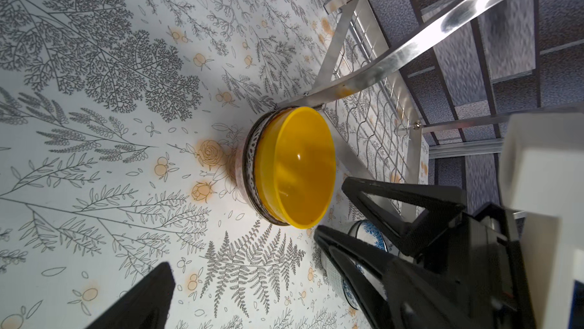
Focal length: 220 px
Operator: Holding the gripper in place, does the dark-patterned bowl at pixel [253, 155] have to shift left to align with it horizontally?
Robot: no
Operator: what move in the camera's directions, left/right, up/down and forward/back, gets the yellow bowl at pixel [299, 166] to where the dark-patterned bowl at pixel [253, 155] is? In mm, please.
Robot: left by 49, up by 14, back by 57
